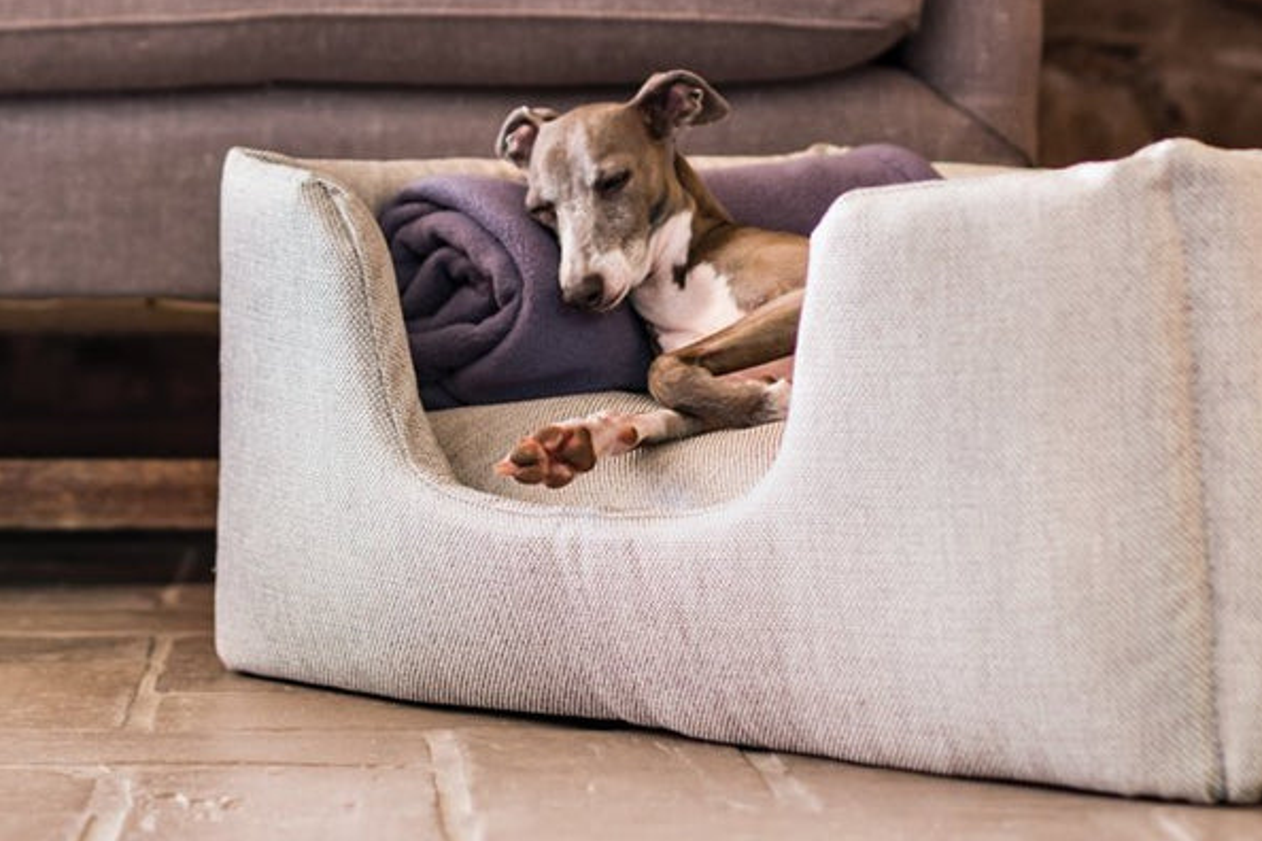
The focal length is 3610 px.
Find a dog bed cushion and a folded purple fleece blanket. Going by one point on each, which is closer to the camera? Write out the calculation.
Dog bed cushion: pixel (1097, 474), depth ~ 184.0 cm
Folded purple fleece blanket: pixel (517, 270), depth ~ 224.5 cm
Comparison: 184.0 < 224.5
Closer: dog bed cushion
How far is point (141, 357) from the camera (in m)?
3.325
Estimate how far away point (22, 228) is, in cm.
249.2
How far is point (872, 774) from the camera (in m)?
1.932
